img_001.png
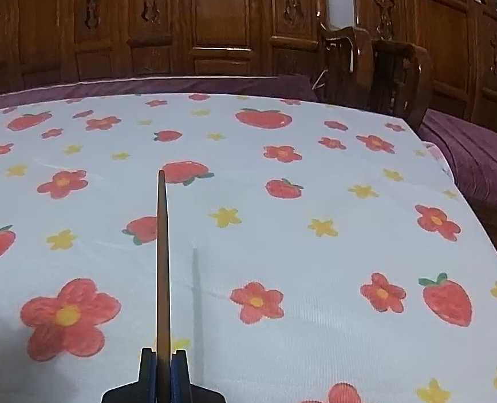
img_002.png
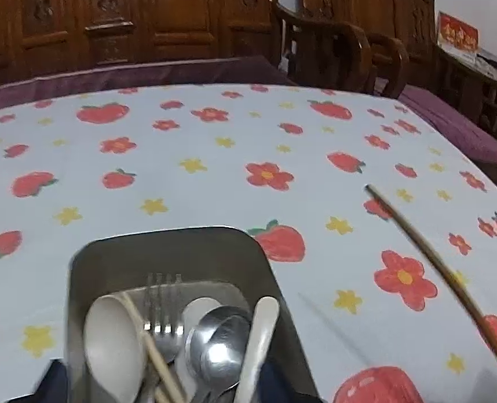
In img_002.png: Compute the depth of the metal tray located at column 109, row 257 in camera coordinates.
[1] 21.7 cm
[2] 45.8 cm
[1] 21.7 cm
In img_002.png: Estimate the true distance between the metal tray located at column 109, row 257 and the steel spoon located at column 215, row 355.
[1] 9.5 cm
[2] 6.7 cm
[1] 9.5 cm
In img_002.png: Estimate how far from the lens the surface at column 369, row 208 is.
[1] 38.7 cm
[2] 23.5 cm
[1] 38.7 cm
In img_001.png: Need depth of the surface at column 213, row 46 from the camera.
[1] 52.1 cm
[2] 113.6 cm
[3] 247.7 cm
[2] 113.6 cm
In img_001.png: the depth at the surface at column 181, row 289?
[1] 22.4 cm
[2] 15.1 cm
[1] 22.4 cm
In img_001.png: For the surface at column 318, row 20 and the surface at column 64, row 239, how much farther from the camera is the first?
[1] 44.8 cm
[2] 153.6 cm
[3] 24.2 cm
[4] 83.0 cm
[4] 83.0 cm
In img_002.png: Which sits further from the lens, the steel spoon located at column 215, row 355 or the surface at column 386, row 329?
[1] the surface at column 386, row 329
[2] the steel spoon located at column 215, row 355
[1] the surface at column 386, row 329
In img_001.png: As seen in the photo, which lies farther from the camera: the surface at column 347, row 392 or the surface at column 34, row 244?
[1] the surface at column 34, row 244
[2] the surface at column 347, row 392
[1] the surface at column 34, row 244
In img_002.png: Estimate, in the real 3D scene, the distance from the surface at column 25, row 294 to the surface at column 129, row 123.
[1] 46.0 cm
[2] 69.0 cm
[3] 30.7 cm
[3] 30.7 cm
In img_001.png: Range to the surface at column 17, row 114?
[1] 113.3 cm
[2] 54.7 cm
[2] 54.7 cm
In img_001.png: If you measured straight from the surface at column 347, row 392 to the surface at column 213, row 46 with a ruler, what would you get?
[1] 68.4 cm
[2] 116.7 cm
[2] 116.7 cm
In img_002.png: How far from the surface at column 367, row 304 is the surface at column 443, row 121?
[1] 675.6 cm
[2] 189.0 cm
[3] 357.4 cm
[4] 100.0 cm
[4] 100.0 cm
